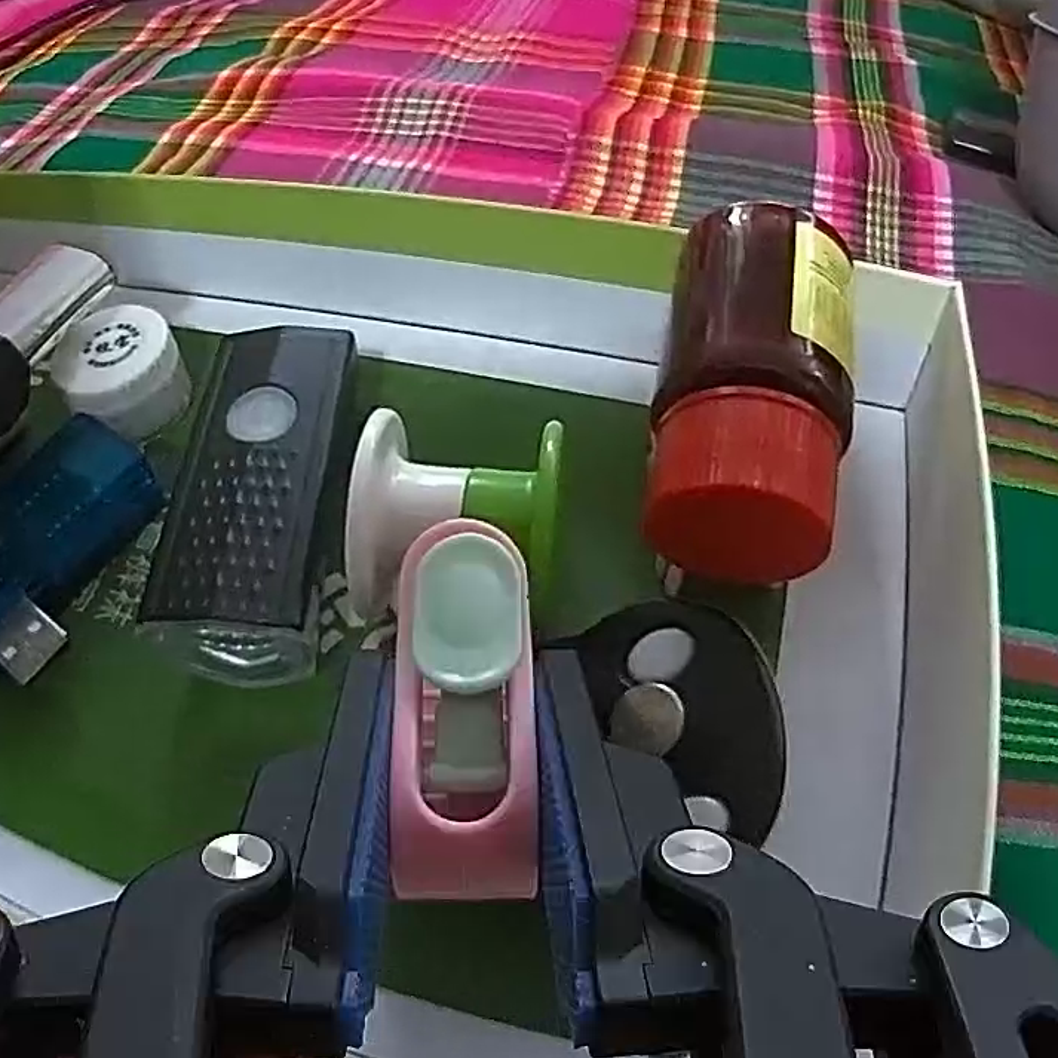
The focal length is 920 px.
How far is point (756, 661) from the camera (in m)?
0.115
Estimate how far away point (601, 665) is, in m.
0.124
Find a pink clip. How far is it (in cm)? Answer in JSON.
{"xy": [471, 843], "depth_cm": 10.3}
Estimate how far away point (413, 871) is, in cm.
10.3
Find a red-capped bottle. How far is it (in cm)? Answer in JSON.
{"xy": [751, 408], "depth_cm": 11.8}
